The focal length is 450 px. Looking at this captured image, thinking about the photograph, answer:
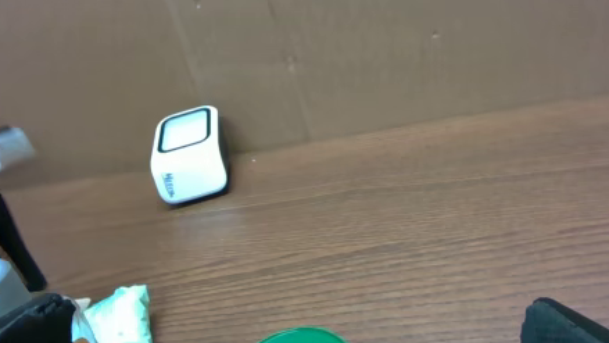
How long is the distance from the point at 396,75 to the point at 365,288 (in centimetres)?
32.2

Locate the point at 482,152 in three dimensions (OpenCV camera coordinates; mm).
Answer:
(201, -22, 505)

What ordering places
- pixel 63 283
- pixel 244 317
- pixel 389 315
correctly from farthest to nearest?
pixel 63 283
pixel 244 317
pixel 389 315

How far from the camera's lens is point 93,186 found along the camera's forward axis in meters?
0.733

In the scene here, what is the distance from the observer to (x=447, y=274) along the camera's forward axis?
1.168 feet

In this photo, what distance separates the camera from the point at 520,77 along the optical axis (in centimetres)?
55.9

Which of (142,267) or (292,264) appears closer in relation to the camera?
(292,264)

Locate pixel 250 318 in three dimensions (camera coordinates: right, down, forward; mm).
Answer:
(-44, 120, 371)

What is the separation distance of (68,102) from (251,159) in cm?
32.4

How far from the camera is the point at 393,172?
51.8 cm

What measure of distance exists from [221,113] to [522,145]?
41.0 centimetres

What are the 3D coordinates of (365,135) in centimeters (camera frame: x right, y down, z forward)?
(8.6, -5.1, 62.9)

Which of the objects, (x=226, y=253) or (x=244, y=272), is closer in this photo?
(x=244, y=272)

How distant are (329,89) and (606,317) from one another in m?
0.422

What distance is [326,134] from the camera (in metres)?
0.653

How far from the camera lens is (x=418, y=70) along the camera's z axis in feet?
1.906

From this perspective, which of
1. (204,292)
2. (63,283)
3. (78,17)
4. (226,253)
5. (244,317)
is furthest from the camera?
(78,17)

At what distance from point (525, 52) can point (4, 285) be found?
0.565m

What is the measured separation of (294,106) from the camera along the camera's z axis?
64.2 centimetres

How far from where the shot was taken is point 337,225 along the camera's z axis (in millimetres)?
454

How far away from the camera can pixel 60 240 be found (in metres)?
0.589

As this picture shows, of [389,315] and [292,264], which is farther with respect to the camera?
[292,264]

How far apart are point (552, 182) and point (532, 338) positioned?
0.378m
